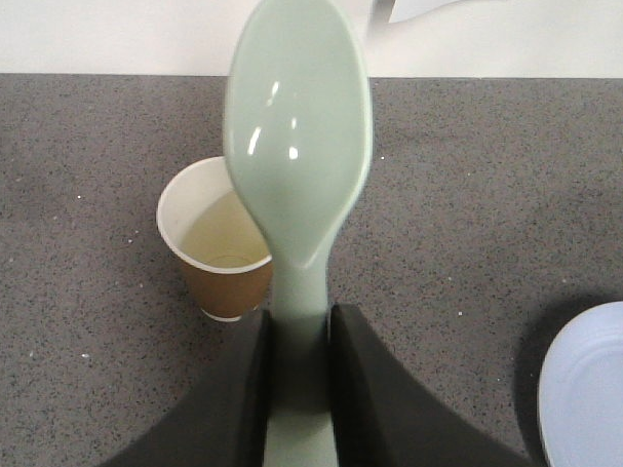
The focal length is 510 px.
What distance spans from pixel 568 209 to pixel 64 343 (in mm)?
479

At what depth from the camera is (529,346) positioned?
441 mm

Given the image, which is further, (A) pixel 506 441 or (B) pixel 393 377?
(A) pixel 506 441

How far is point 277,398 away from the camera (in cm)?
11.0

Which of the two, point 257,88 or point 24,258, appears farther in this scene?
point 24,258

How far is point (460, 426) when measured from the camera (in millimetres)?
74

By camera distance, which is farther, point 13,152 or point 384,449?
point 13,152

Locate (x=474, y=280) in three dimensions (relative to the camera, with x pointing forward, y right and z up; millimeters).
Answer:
(467, 147, -42)

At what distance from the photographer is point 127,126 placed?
1.654 ft

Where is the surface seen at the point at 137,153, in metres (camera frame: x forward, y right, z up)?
(0.490, -0.170, 0.078)

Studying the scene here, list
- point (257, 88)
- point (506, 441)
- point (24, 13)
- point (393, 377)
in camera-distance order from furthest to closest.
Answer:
point (24, 13), point (506, 441), point (257, 88), point (393, 377)

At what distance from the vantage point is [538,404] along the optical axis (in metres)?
0.393

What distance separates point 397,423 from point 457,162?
49.3cm

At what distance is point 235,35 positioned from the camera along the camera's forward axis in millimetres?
511

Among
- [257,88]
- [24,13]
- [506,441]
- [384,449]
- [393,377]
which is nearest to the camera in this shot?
[384,449]

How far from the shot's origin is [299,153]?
0.124 meters

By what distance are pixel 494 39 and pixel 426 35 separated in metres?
0.078

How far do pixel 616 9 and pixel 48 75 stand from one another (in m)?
0.599

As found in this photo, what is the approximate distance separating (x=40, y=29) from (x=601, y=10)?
22.34 inches

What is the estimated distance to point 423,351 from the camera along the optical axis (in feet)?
1.404

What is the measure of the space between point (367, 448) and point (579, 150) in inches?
22.85

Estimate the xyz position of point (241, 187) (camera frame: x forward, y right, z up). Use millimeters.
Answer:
(124, -17, 11)

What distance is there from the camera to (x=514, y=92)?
0.599m
